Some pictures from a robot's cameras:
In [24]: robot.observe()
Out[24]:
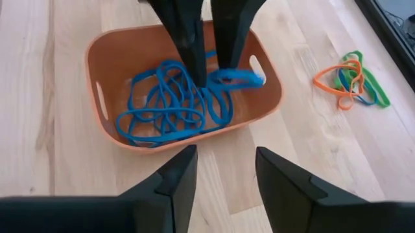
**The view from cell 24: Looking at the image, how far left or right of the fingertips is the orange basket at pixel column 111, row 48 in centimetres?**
left 9.3 cm

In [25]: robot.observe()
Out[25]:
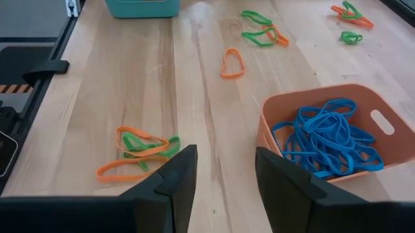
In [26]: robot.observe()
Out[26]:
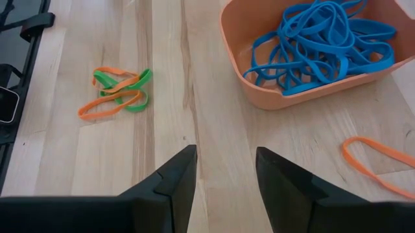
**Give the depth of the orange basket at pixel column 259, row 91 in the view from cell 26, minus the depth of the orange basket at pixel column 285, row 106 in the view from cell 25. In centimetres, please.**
-10.5 cm

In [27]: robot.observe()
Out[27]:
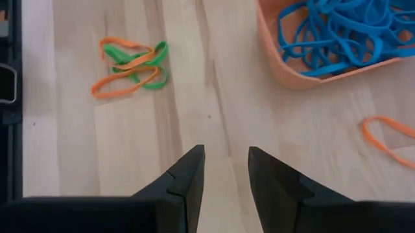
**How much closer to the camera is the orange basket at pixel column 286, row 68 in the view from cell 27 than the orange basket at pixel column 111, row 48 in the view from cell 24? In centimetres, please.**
2.5 cm

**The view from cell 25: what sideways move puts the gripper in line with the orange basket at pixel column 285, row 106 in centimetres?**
right 8.3 cm

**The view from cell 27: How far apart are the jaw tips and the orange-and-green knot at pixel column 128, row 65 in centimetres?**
around 16.7 cm

